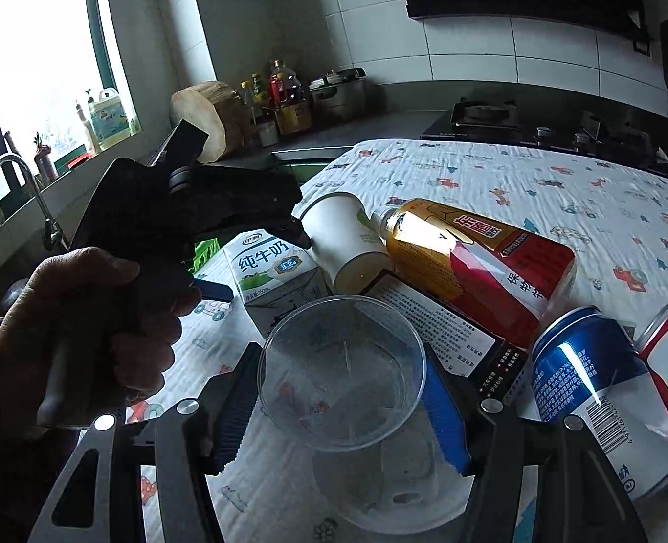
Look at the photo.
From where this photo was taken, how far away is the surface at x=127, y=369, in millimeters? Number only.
104
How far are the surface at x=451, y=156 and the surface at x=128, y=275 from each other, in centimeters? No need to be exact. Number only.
53
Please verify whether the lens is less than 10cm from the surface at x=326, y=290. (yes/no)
No.
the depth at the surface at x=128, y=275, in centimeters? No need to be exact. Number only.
12
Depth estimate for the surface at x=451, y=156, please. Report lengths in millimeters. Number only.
492
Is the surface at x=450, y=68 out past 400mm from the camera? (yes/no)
Yes.
